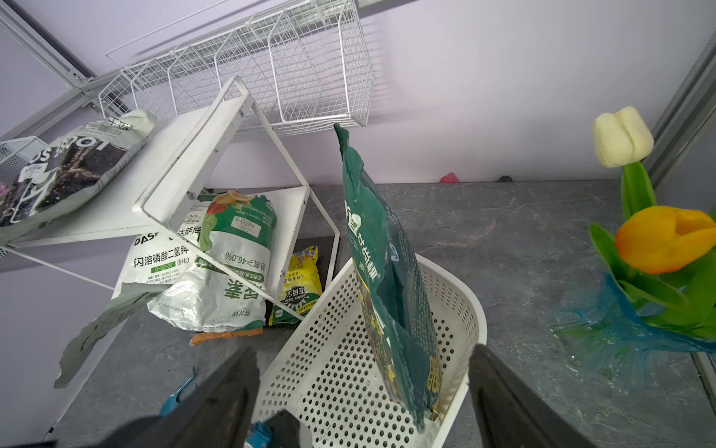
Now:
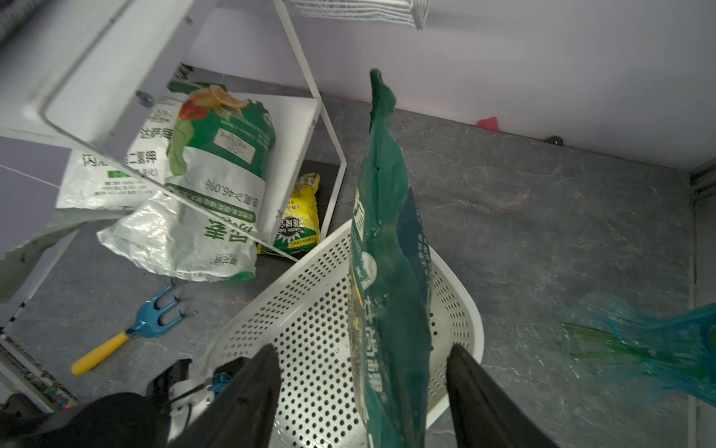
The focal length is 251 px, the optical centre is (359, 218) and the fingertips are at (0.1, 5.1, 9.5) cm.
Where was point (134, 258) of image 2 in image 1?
[172, 319]
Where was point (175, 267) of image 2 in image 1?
[202, 323]
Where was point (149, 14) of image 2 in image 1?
[193, 153]
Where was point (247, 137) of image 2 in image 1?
[254, 219]
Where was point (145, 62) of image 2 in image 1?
[191, 177]
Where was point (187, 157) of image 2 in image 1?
[212, 238]
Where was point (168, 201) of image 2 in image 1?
[198, 270]
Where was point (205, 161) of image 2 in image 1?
[225, 239]
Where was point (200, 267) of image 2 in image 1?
[221, 321]
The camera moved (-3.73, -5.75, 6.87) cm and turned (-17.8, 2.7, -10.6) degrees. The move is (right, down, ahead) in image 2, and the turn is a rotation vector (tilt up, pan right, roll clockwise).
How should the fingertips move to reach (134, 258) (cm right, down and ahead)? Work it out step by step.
Same point in image 1: (172, 319)
Lens distortion: small, but non-square pixels can throw off triangulation
Estimated depth ≈ 22.0 cm
Right of the camera ≈ -19.8 cm
Down from the camera ≈ 3.3 cm
Offset = (right, down, depth) − fingertips = (-19.8, 3.3, 22.0) − (0.1, 5.1, 9.5) = (-19.9, -1.8, 12.5) cm
Between the fingers? no
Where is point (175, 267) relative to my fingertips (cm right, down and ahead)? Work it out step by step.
Same point in image 1: (202, 323)
Lens distortion: small, but non-square pixels can throw off triangulation
Estimated depth ≈ 22.9 cm
Right of the camera ≈ -16.9 cm
Down from the camera ≈ 4.2 cm
Offset = (right, down, depth) − fingertips = (-16.9, 4.2, 22.9) − (0.1, 5.1, 9.5) = (-17.0, -0.9, 13.4) cm
Between the fingers? no
